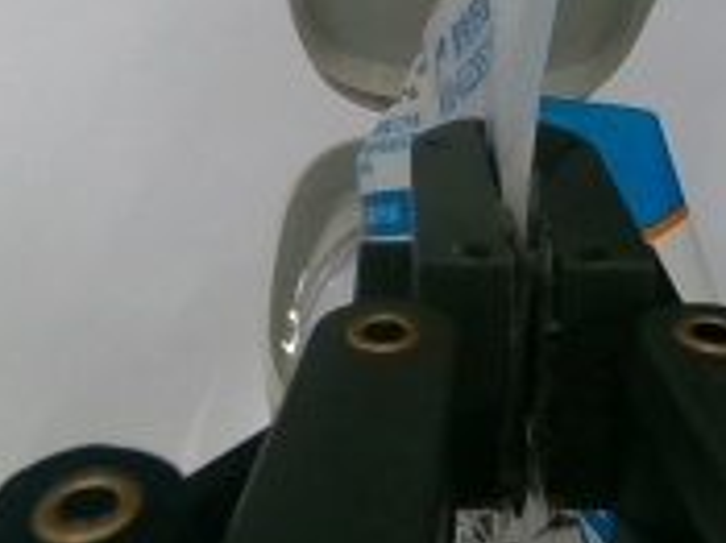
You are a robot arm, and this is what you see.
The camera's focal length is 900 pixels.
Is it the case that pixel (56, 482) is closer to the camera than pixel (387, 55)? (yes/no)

yes

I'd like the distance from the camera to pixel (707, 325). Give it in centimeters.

7.8 cm

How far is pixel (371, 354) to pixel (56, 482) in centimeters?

2.6 cm

